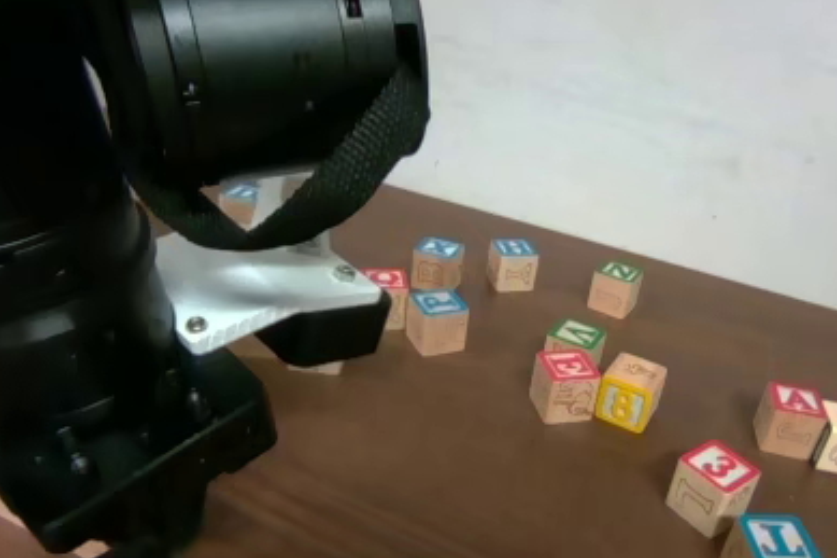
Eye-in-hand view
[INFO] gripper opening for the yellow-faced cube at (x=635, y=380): 3 centimeters
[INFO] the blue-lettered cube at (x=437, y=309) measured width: 4 centimeters
